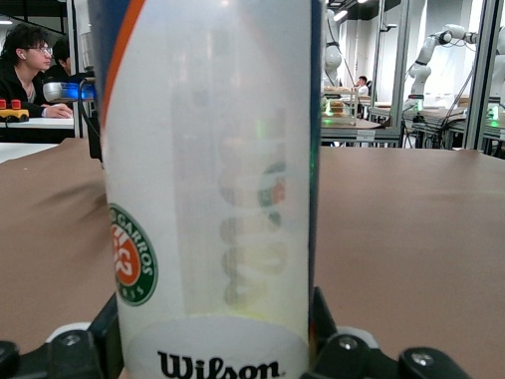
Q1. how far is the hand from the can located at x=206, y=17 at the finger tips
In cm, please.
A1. roughly 12.3 centimetres

